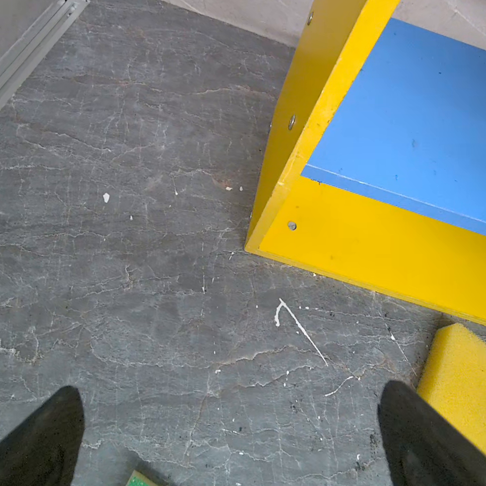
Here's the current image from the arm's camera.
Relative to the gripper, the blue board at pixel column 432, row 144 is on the right.
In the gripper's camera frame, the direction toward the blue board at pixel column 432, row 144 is up.
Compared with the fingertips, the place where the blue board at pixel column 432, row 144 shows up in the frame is higher.
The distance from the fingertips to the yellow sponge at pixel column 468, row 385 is 30.3 centimeters.
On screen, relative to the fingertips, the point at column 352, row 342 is higher.
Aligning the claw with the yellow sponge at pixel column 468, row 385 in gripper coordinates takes 21.2 centimeters right and 16.8 centimeters down.
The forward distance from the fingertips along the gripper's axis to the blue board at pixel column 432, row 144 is 18.2 centimeters.
